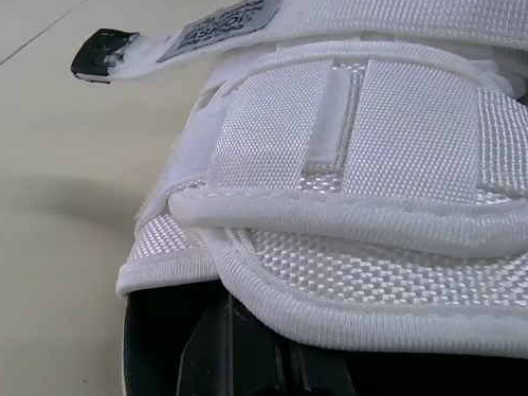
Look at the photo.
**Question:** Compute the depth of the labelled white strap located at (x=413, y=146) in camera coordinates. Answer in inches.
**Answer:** about 2.7 in

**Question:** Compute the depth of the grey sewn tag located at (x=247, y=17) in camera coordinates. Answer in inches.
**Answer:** about 3.9 in

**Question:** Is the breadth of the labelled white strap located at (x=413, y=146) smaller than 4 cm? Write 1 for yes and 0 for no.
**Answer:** 1

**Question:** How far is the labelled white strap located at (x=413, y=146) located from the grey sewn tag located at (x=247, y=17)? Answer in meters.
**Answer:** about 0.055 m

